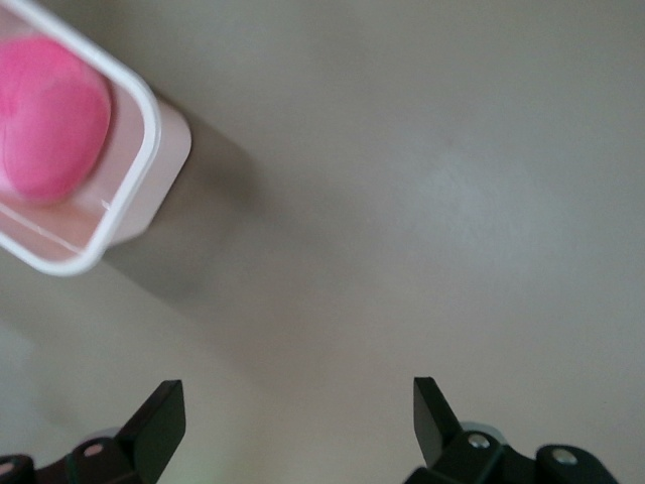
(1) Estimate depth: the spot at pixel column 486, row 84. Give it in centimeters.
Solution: Maybe 46.8 cm.
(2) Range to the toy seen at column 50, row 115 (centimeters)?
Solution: About 42.4 cm.
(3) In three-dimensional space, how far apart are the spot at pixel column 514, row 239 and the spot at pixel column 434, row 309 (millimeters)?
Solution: About 134 mm.
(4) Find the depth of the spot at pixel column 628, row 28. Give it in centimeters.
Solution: 44.0 cm.
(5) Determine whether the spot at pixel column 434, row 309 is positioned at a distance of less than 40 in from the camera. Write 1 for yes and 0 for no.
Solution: 1
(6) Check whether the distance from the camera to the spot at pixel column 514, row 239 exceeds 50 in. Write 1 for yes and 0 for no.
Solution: 0
